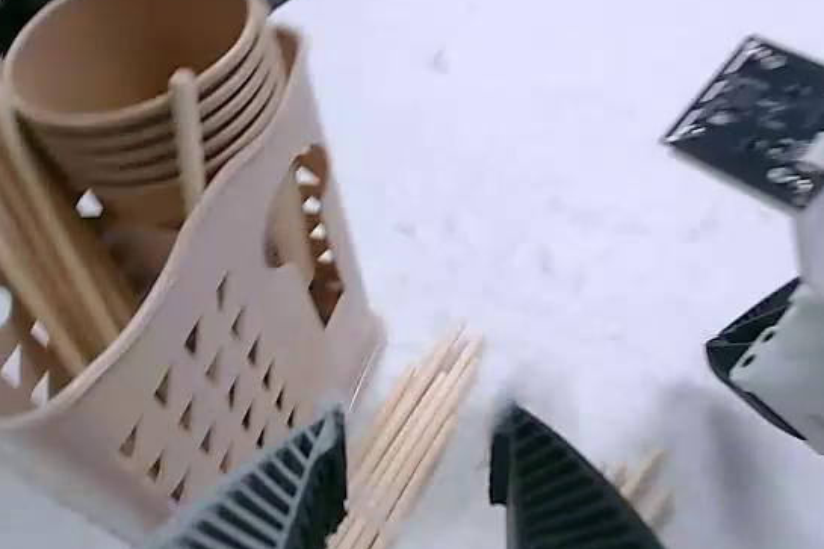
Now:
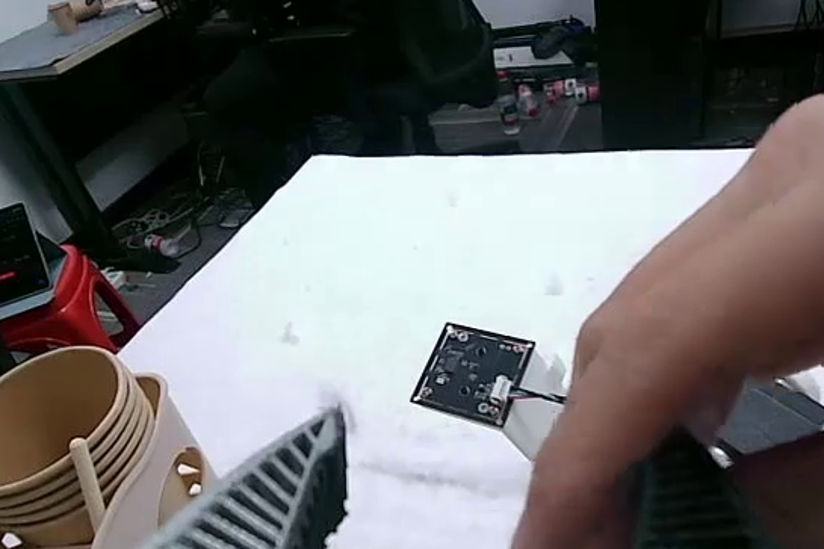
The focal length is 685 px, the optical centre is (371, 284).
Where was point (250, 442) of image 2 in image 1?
[371, 174]
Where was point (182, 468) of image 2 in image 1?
[301, 172]
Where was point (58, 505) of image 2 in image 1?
[145, 167]
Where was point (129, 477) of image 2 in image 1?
[237, 157]
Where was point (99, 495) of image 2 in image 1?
[198, 168]
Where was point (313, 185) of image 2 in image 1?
out of view
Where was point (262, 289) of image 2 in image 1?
out of view
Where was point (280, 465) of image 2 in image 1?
on the gripper
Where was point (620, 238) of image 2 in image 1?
out of view
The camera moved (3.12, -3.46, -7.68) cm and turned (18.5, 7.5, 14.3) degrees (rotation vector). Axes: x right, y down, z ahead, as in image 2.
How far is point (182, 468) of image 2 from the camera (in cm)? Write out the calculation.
Same point in image 1: (301, 172)
Lens distortion: small
With the camera's turn undone = (301, 172) rotated by (-18.5, -7.5, -14.3) degrees = (210, 426)
Shift in y = 426 - 468 = -42 px
Pixels from centre = 426 - 284 = 142 px
Depth = (focal length * move down - pixels from centre * move ahead) / shift = (685 * (-3.46) - 142 * (-7.68)) / (-42) = (-2370.1 - (-1090.56)) / (-42) = -1279.54 / (-42) = 30.5 cm
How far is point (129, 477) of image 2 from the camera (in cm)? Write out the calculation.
Same point in image 1: (237, 157)
Lens distortion: small
With the camera's turn undone = (237, 157) rotated by (-18.5, -7.5, -14.3) degrees = (140, 428)
Shift in y = 428 - 477 = -49 px
Pixels from centre = 428 - 284 = 144 px
Depth = (focal length * move down - pixels from centre * move ahead) / shift = (685 * (-3.46) - 144 * (-7.68)) / (-49) = (-2370.1 - (-1105.92)) / (-49) = -1264.18 / (-49) = 25.8 cm
